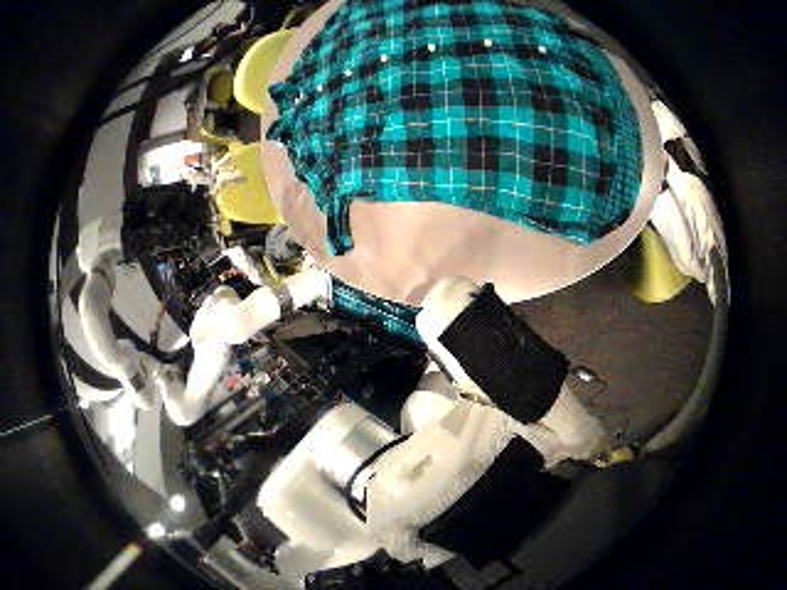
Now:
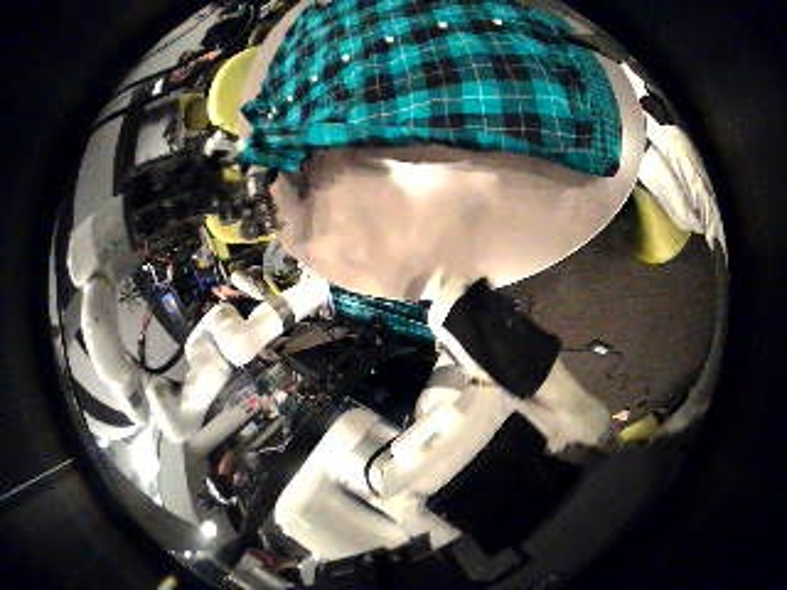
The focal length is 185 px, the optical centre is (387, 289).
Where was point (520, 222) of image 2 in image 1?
[527, 246]
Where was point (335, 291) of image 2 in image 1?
[336, 284]
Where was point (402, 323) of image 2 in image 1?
[396, 324]
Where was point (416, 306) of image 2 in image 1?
[414, 310]
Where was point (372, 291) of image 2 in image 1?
[373, 290]
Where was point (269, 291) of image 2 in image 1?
[267, 273]
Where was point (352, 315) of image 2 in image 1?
[350, 310]
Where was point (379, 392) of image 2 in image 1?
[366, 388]
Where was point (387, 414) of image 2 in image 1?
[373, 410]
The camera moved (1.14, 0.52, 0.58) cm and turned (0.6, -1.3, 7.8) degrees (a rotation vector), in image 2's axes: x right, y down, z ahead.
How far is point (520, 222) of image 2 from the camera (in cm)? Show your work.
Match in image 1: (527, 246)
Lens distortion: too large to triangulate
Depth ≈ 18.0 cm
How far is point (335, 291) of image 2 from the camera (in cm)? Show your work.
Match in image 1: (336, 284)
Lens distortion: small
Corrected for the turn = (336, 284) rotated by (-0.6, 1.3, -7.8) degrees = (340, 293)
Parallax in x = 340 - 335 = 5 px, too small to triangulate
Depth ≈ 52.6 cm
